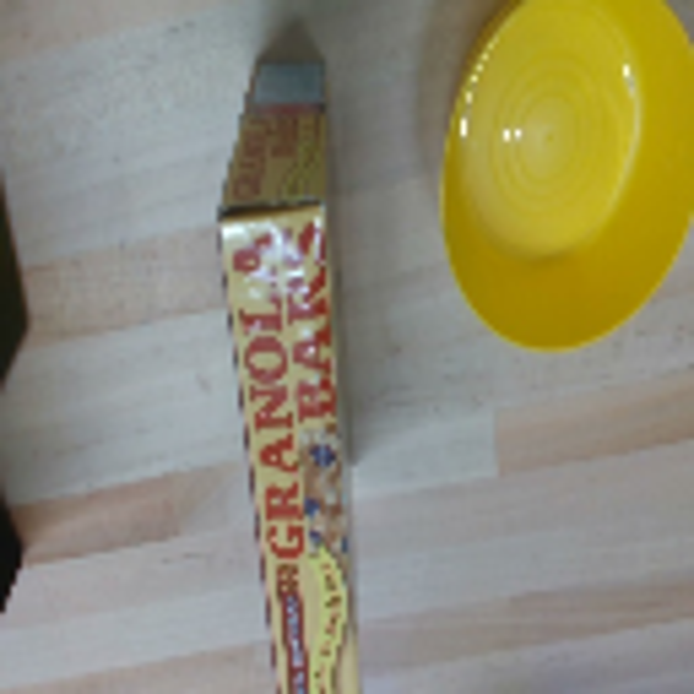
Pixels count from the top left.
**Question:** What's the distance to the granola bar box at (x=300, y=409) from the camera position in millimeters?
**Answer:** Approximately 204 mm

**Question:** Let me know the depth of the yellow bowl at (x=577, y=170). (Unit: millimeters)
**Answer:** Approximately 322 mm

**Question:** Tell me how far it is between the granola bar box at (x=300, y=409) and the yellow bowl at (x=577, y=170). (Unit: millimeters)
**Answer:** Approximately 188 mm

**Question:** Of the surface at (x=40, y=626) and the surface at (x=550, y=154), which sits deeper in the scene?
**Answer:** The surface at (x=40, y=626)

**Question:** I want to know how far the surface at (x=550, y=154) is from the surface at (x=100, y=246). (Unit: millimeters)
**Answer:** Approximately 219 mm

